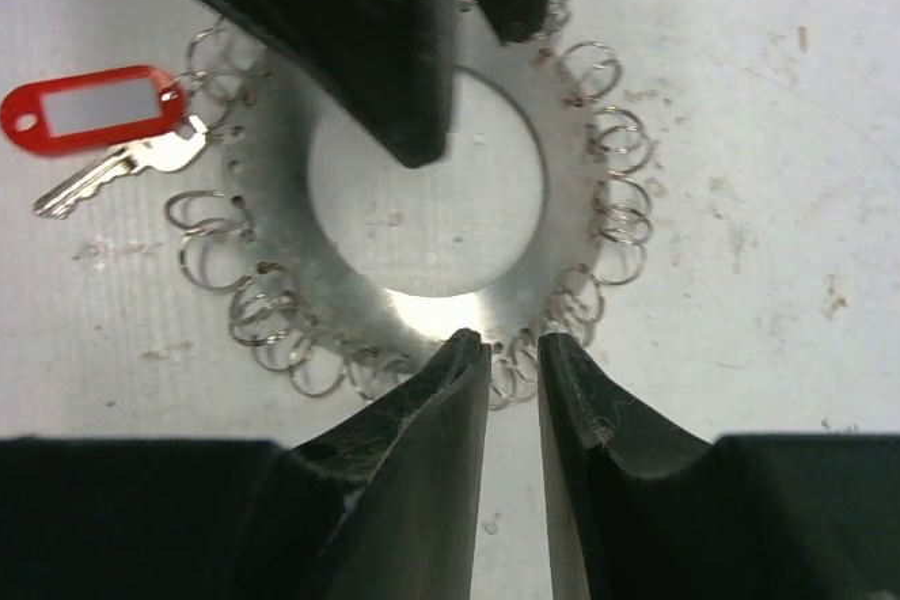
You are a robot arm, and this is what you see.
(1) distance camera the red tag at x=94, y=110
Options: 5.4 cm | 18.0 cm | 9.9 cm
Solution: 18.0 cm
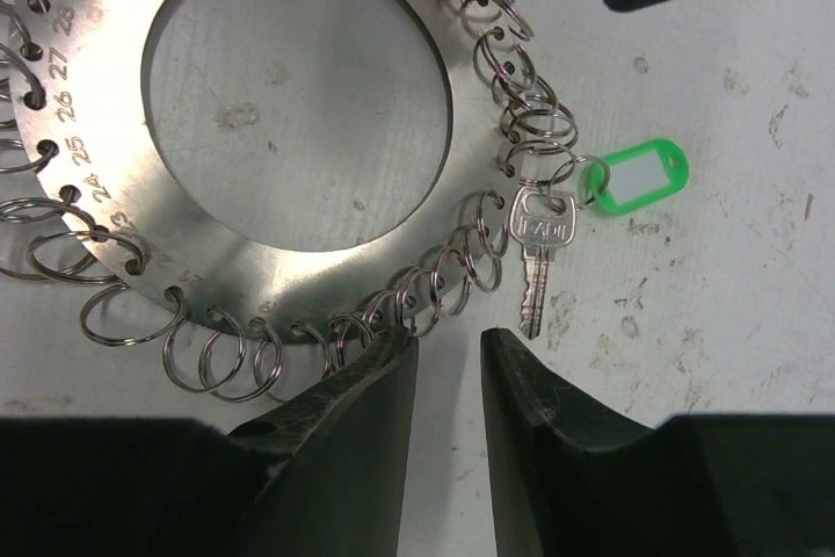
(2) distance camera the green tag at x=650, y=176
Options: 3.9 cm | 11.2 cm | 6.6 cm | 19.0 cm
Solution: 19.0 cm
